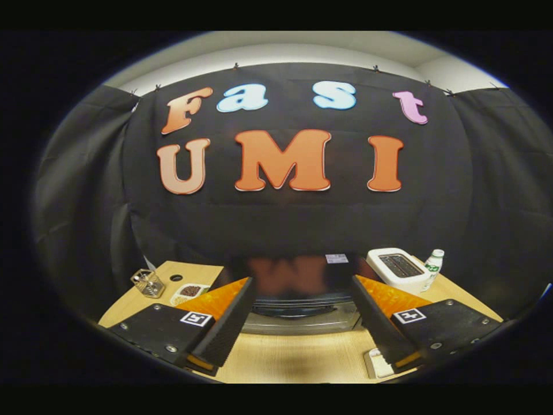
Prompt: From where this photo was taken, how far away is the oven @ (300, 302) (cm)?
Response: 28.4 centimeters

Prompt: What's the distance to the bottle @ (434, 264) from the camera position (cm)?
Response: 38.7 centimeters

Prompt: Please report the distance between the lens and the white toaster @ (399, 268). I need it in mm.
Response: 403 millimeters

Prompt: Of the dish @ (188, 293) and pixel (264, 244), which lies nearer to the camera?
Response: the dish @ (188, 293)

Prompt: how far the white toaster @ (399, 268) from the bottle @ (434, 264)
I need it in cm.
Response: 13.7 centimeters

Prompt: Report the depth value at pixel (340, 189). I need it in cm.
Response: 69.2 centimeters

